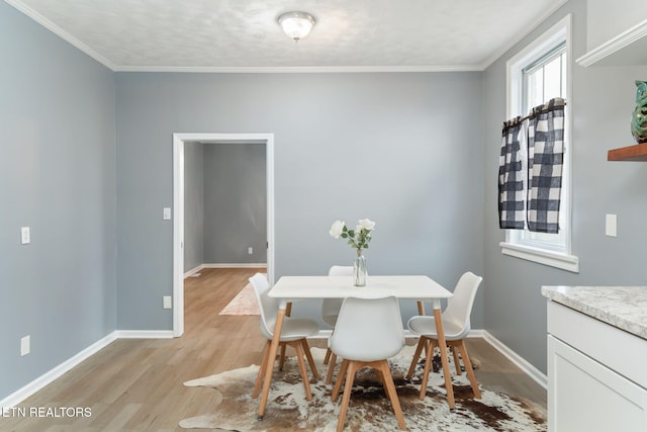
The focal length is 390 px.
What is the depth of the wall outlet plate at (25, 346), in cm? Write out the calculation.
Opposite edges: (25, 335), (25, 355)
Physical size ≈ 13.4 cm
Size in pixels = 355 - 335 = 20 px
Depth = focal length × physical size / size in pixels = 390 × 13.4 / 20 = 261.3 cm
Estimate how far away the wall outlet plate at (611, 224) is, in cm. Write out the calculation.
Opposite edges: (611, 213), (611, 236)
Physical size ≈ 12.7 cm
Size in pixels = 236 - 213 = 23 px
Depth = focal length × physical size / size in pixels = 390 × 12.7 / 23 = 215.3 cm
